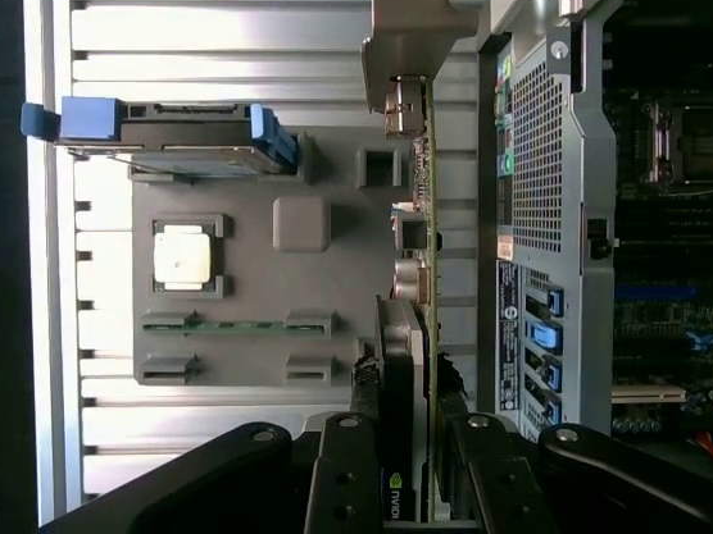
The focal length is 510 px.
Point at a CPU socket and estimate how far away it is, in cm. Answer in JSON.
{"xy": [703, 136], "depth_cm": 39.5}
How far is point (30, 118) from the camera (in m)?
0.235
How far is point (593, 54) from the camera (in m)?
0.258
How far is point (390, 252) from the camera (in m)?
0.409
